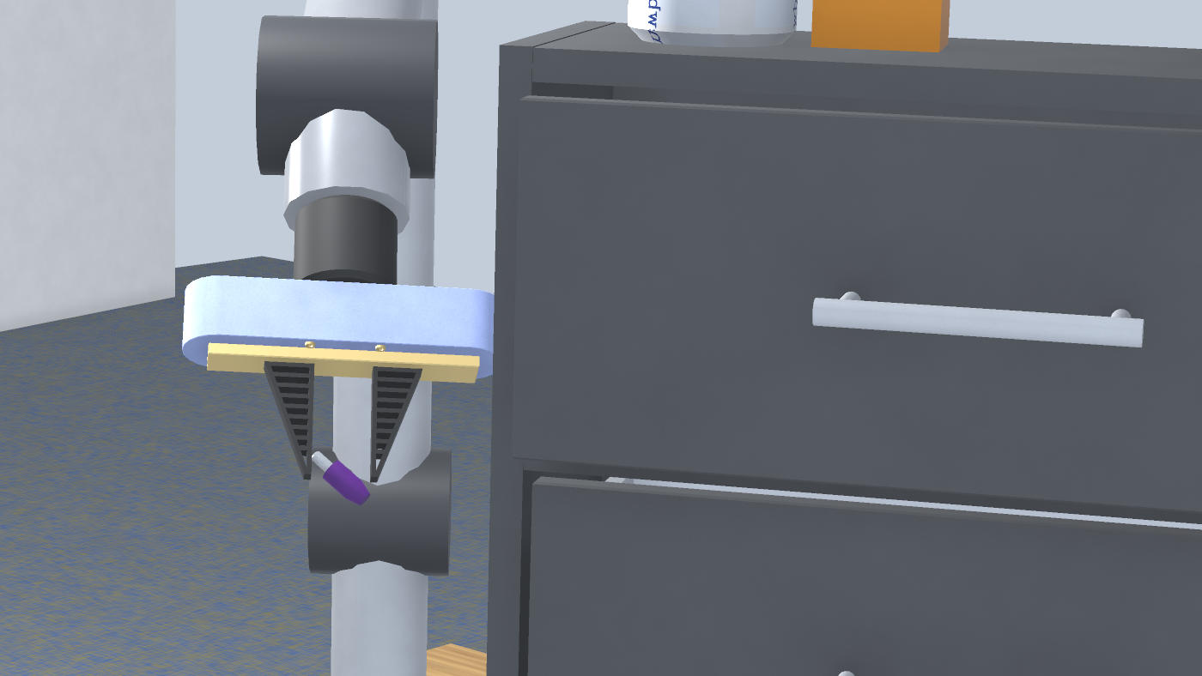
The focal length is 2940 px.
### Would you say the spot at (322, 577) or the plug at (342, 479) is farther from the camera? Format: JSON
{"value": "spot at (322, 577)"}

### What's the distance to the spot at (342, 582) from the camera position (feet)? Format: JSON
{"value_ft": 6.1}

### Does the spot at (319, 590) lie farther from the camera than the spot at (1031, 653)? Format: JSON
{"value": true}

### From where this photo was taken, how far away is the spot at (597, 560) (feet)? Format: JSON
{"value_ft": 4.2}

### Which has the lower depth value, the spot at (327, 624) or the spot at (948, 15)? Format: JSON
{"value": "spot at (948, 15)"}

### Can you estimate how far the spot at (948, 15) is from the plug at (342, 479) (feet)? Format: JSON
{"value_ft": 1.2}

